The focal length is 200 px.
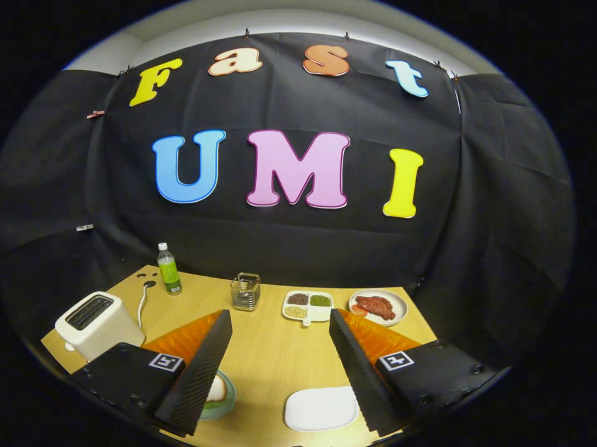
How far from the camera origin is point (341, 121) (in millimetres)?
651

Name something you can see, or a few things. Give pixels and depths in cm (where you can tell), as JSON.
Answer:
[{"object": "green-labelled bottle", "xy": [168, 268], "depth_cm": 56.9}, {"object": "white toaster", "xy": [96, 323]}, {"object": "white tray", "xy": [319, 408]}, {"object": "green-rimmed plate", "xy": [225, 403]}, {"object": "wooden table", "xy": [273, 354], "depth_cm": 38.7}, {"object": "metal holder", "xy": [245, 291], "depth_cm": 55.3}]

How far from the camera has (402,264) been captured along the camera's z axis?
807 mm

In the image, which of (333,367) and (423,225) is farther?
(423,225)

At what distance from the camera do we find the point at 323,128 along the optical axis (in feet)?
2.160

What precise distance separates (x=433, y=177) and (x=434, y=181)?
19 millimetres

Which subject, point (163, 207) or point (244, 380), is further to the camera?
point (163, 207)

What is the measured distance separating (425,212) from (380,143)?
14.90 inches

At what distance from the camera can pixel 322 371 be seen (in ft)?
1.094

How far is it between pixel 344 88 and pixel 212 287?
1028 millimetres

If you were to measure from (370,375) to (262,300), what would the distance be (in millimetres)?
635

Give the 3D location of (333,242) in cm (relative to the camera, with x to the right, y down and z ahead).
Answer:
(13.2, 8.2, 76.5)

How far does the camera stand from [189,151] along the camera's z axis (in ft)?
2.203

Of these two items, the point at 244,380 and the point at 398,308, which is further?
the point at 398,308

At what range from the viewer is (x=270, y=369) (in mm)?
337

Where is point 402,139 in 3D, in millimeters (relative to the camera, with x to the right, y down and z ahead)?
(415, -382, 671)

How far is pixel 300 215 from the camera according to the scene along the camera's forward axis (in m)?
0.737

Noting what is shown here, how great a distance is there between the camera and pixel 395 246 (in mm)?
781
